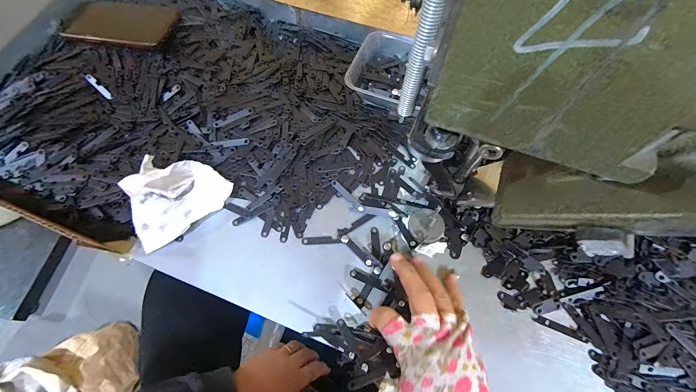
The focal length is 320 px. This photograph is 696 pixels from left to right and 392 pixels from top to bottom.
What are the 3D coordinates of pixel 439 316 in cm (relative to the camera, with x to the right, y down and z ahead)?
(8.1, 10.7, 28.2)

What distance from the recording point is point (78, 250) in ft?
3.858

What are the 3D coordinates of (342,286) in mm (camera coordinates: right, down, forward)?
(-6, 98, 343)

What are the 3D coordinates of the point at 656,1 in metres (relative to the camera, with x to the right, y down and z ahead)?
(0.077, -0.049, 0.080)

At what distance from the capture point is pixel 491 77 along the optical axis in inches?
4.58

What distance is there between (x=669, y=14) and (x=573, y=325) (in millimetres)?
337

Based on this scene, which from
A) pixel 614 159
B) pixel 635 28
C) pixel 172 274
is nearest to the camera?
pixel 635 28

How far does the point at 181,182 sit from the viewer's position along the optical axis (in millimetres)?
365

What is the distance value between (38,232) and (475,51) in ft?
5.021

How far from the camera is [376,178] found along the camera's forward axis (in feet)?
1.285

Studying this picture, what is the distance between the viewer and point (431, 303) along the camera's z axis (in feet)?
0.922

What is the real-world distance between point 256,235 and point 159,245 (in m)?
0.105

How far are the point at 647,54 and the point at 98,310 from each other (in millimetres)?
1479

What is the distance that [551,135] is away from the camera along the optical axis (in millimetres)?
129

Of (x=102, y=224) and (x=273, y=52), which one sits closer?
(x=102, y=224)

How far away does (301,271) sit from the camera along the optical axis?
35.3cm

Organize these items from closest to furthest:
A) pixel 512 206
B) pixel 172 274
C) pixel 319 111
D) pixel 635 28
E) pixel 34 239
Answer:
pixel 635 28 < pixel 512 206 < pixel 172 274 < pixel 319 111 < pixel 34 239

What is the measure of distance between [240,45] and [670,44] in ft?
1.562

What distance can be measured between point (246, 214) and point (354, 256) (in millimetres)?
136

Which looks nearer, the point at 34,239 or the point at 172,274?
the point at 172,274

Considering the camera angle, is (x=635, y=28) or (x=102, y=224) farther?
(x=102, y=224)

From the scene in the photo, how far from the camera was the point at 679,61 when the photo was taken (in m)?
0.090

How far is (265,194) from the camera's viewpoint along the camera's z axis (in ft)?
1.246
